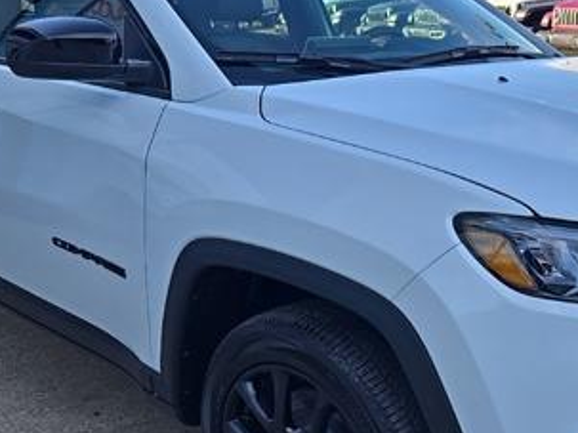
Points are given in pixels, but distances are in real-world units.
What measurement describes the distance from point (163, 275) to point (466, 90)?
0.95 metres

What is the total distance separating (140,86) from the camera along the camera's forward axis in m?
2.56

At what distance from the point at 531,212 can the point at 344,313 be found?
579mm

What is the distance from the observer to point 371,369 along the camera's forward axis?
1.98m

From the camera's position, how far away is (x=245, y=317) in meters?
2.56

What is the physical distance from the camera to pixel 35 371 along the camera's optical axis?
4.01 meters

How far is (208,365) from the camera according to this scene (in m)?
2.55

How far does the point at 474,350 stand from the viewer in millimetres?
1724

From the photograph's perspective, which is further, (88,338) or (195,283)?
(88,338)

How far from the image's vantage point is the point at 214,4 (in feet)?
8.85

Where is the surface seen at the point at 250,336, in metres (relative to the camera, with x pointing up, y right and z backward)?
(-0.30, -0.09, -2.27)

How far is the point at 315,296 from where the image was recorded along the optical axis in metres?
2.18

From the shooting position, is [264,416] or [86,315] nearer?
[264,416]

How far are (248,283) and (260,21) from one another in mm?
808

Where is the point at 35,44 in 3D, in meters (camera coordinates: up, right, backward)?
(0.46, -0.68, -2.53)

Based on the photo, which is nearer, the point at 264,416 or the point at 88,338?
the point at 264,416

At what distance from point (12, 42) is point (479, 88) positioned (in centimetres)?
142

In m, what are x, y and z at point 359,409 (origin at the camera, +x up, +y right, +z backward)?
(-0.43, 0.16, -1.98)

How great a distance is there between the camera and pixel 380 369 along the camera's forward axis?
1.98 meters

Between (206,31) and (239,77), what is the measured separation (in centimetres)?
23

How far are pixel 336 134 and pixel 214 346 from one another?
84 centimetres
